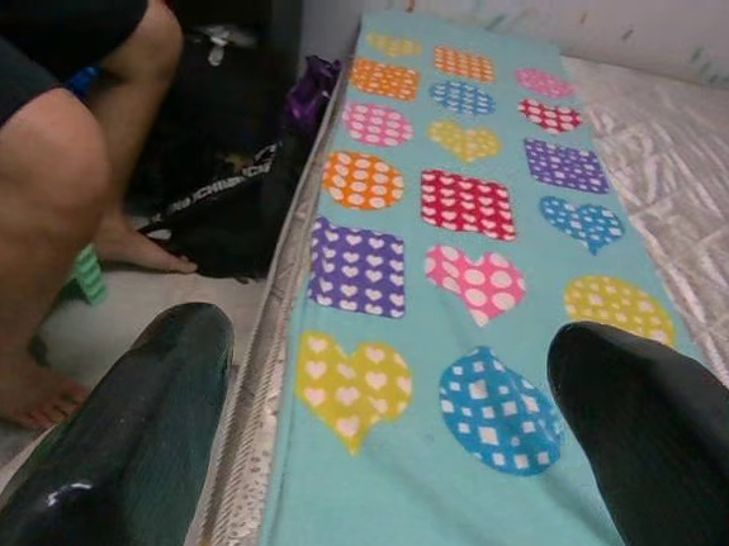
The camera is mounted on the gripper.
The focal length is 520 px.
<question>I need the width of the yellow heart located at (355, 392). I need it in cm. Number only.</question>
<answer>12.5</answer>
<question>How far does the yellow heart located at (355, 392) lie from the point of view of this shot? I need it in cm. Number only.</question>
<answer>48.9</answer>
